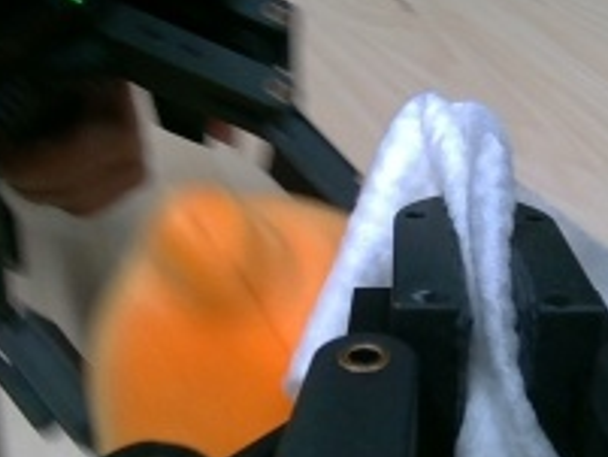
**Question:** Is the point at (388,83) located more distant from the camera compared to the white wipe located at (443,164)? (yes/no)
**Answer:** yes

**Question:** what depth is the point at (503,401) at
(in inches) Number only.
**Answer:** 3

**Question:** What distance separates the point at (570,98) from the camera in inches? Number only.
**Answer:** 13

**Question:** How far away from the viewer does the point at (521,343) sit in inches? Number only.
**Answer:** 3

**Question:** Q: distance between the point at (415,243) and the point at (461,428) in inches? Number only.
**Answer:** 1

**Question:** Do you think the point at (461,428) or the point at (222,422) is closer to the camera?
**Answer:** point at (461,428)

